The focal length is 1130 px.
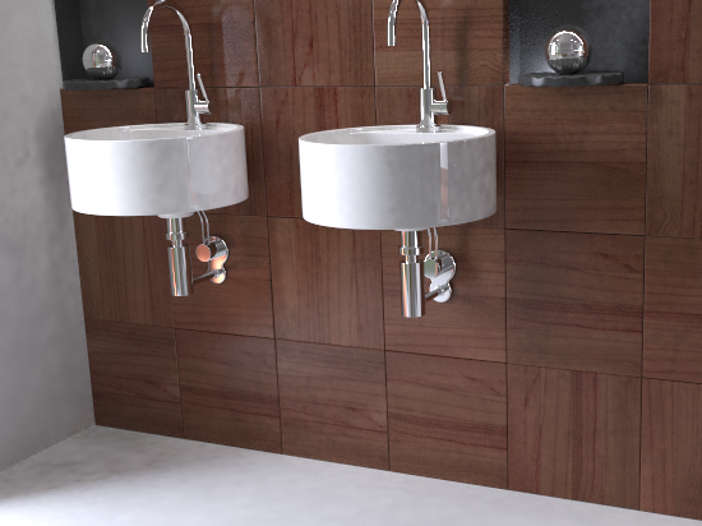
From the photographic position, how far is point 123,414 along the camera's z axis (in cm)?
321

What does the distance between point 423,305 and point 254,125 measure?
0.66 meters

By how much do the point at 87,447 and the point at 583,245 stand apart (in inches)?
58.5

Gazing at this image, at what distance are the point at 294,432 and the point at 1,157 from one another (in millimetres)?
1018

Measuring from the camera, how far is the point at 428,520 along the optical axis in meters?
2.54

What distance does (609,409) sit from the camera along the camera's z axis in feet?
8.24

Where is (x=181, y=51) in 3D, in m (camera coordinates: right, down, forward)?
(-0.42, -0.53, 2.86)

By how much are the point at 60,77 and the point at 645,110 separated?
5.17ft

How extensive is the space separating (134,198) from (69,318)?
2.50 feet

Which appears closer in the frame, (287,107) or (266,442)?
(287,107)

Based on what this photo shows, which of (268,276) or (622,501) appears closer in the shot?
(622,501)

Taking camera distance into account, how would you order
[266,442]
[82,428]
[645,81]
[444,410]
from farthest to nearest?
1. [82,428]
2. [266,442]
3. [444,410]
4. [645,81]

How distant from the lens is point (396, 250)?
2.69 m

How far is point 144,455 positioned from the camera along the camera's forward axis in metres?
3.02

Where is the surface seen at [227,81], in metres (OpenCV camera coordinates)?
(-0.30, -0.45, 2.82)

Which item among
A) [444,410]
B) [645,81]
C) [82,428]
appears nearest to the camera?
[645,81]

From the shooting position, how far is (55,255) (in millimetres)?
3092

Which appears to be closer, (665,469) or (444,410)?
(665,469)

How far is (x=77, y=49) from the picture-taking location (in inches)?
123

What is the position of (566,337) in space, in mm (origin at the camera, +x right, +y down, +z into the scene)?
(484, 168, 2529)

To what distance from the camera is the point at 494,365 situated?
2628 millimetres

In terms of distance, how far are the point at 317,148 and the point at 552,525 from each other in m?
0.98

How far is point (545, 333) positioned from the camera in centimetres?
255
